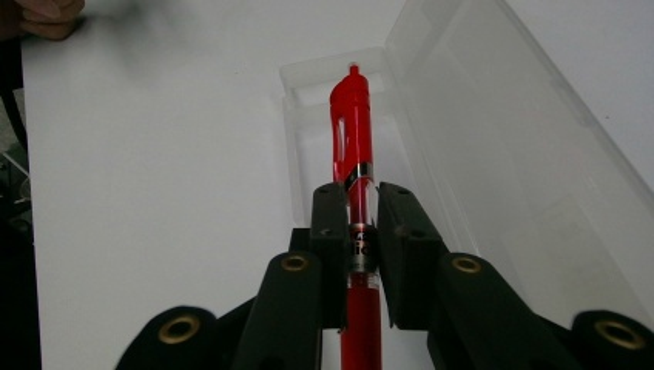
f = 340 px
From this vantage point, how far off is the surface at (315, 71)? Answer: 240 mm.
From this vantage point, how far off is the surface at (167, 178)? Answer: 216 mm.
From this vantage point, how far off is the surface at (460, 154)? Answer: 182 mm.
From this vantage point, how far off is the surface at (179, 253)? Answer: 188 mm.
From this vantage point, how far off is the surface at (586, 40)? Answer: 229 mm.
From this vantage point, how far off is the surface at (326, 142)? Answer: 213 mm.
